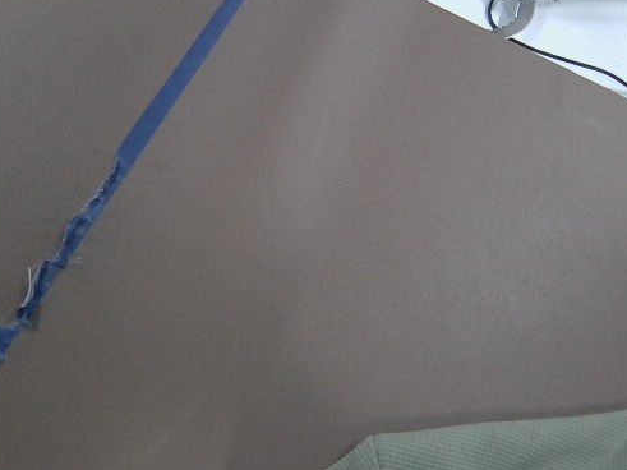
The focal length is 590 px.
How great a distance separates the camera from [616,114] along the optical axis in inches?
14.74

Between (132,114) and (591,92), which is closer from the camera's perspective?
(132,114)

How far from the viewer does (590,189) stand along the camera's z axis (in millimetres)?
338

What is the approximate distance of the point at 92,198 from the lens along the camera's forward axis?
0.261m

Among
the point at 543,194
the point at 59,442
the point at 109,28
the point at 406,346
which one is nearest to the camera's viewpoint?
the point at 59,442

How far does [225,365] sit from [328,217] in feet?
0.288

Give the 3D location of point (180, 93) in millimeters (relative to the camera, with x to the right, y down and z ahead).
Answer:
(-66, -70, 298)

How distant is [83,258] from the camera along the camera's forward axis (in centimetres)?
24.8

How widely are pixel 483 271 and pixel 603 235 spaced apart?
8.3cm

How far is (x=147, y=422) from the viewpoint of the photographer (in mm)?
225

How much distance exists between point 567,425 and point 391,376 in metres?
0.086

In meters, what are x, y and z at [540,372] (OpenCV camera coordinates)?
(0.107, 0.064, 0.277)

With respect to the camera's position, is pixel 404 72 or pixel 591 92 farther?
pixel 591 92

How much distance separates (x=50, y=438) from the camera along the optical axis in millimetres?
214

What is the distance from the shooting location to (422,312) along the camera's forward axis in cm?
27.6

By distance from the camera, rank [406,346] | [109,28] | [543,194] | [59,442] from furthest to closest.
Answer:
[543,194]
[109,28]
[406,346]
[59,442]

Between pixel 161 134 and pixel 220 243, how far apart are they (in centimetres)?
6.3

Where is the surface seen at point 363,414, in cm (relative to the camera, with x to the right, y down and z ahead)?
(2.1, 7.5, 24.7)

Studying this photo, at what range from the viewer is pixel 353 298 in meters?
0.270

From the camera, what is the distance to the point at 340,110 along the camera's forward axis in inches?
12.56

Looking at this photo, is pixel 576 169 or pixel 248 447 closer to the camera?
pixel 248 447

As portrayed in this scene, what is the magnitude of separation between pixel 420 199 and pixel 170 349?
0.145 meters

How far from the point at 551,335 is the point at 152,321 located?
18.7cm
